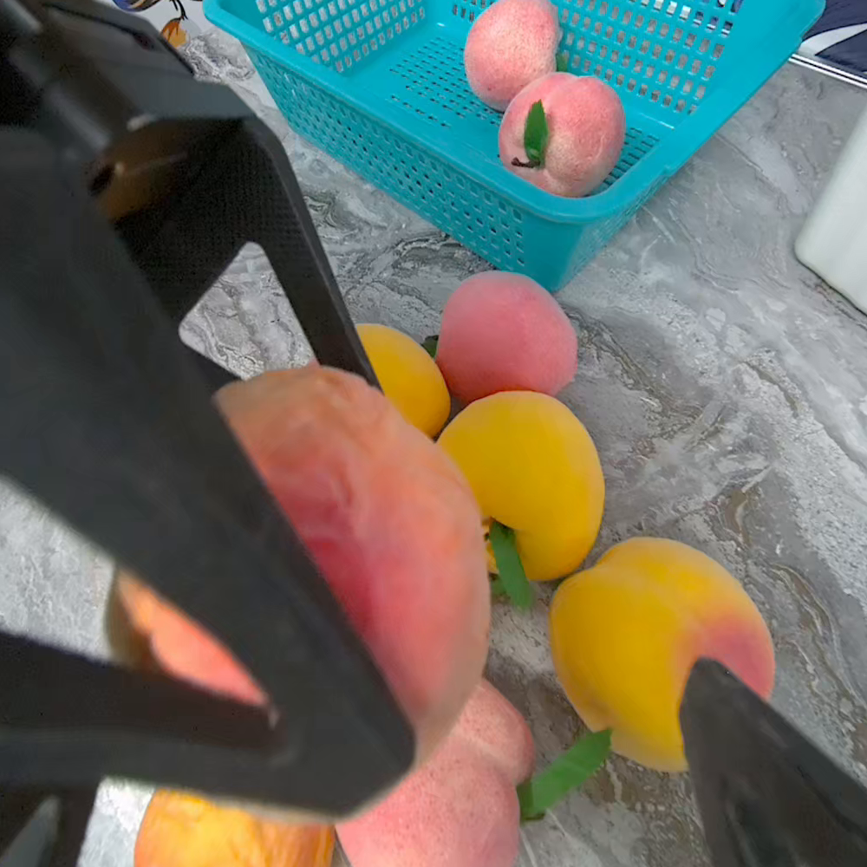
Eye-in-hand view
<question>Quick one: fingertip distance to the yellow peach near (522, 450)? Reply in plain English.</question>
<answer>roughly 16.2 centimeters</answer>
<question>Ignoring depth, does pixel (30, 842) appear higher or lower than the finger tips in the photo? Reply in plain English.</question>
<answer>Pixel (30, 842) is lower in the photo.</answer>
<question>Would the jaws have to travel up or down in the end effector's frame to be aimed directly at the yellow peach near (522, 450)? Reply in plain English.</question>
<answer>Move down.</answer>
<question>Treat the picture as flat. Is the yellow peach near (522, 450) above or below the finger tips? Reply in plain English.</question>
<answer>In the picture, the yellow peach near (522, 450) is above the finger tips.</answer>
